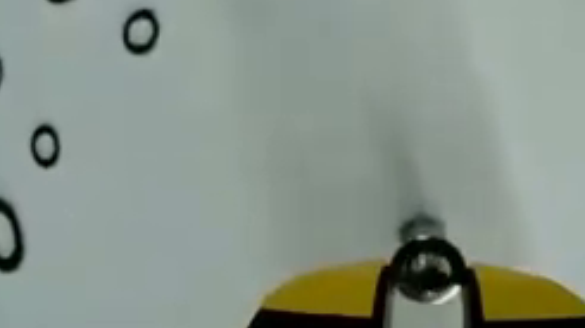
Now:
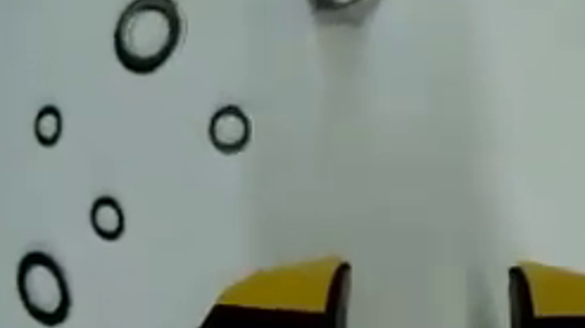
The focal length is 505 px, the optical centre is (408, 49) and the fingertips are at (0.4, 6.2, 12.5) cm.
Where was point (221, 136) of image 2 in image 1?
[134, 39]
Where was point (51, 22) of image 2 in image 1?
out of view
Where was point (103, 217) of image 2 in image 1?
[41, 146]
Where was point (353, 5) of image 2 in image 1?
out of view
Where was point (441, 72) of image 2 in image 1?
out of view
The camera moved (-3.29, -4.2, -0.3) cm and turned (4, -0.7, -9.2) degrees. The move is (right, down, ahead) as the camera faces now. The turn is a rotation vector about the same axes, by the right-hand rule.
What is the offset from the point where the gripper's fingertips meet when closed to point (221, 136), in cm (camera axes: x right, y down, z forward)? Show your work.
Match in image 1: (134, 39)
Lens distortion: too large to triangulate
Depth ≈ 18.6 cm
Right of the camera ≈ -7.3 cm
Down from the camera ≈ 3.4 cm
Offset = (right, down, depth) − fingertips = (-7.3, 3.4, 18.6) − (0.4, 6.2, 12.5) = (-7.7, -2.8, 6.1) cm
Would the fingertips close on that exact spot? no
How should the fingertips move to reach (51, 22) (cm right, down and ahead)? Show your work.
Match in image 1: out of view, so can't triangulate
Depth ≈ 19.8 cm
Right of the camera ≈ -17.1 cm
Down from the camera ≈ -1.3 cm
Offset = (right, down, depth) − fingertips = (-17.1, -1.3, 19.8) − (0.4, 6.2, 12.5) = (-17.5, -7.5, 7.3) cm
Would the fingertips close on that exact spot? no
